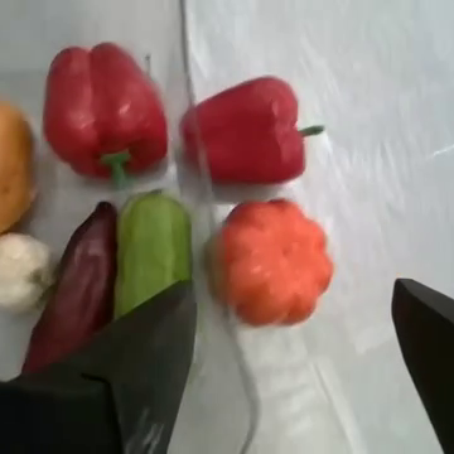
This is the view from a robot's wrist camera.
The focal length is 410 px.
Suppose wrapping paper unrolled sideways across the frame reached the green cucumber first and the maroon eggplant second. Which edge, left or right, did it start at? Right.
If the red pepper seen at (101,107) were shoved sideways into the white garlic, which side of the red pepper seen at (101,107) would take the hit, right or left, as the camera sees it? Left.
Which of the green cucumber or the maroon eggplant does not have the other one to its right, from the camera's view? The green cucumber.
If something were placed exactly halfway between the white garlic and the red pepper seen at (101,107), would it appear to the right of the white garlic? Yes.
